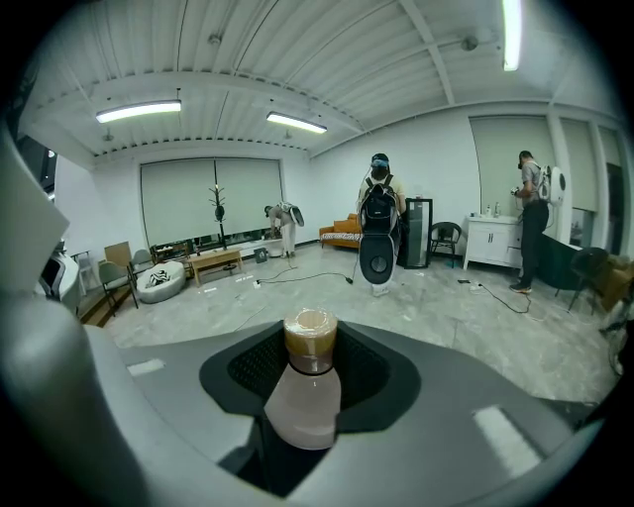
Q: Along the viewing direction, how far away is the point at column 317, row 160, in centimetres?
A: 408 cm
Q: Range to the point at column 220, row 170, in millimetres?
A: 2922 mm
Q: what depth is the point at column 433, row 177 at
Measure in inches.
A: 83 in
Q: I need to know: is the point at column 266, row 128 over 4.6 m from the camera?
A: no
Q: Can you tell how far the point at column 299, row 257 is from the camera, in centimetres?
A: 318 cm
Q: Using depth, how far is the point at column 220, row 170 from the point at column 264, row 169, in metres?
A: 1.11 m
